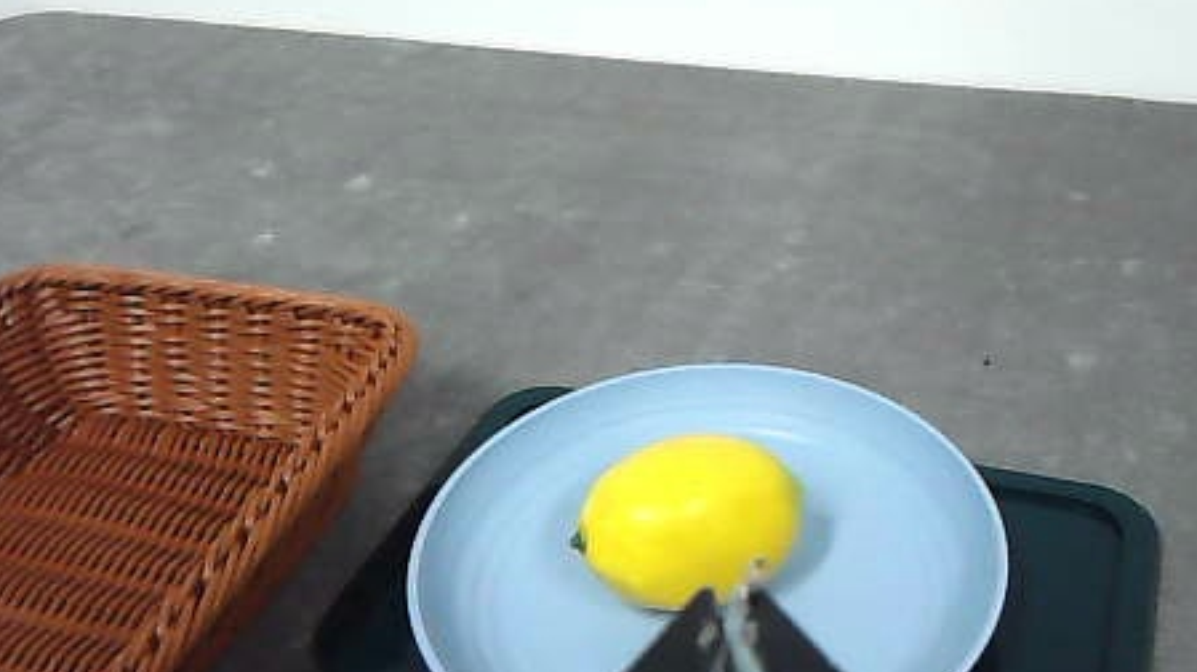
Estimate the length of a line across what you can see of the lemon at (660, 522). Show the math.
Real span ≈ 7.3 cm
Edges: (579, 522), (801, 522)
Span in pixels = 801 - 579 = 222 px
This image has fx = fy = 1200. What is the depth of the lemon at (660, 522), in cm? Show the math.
Distance = focal length × real span / span in pixels = 1200 × 7.3 / 222 = 39.5 cm
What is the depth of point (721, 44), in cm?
78.7
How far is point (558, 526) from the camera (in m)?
0.435
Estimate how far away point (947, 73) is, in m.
0.753
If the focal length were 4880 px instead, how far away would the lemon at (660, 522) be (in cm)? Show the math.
Distance = focal length × real span / span in pixels = 4880 × 7.3 / 222 = 160.5 cm
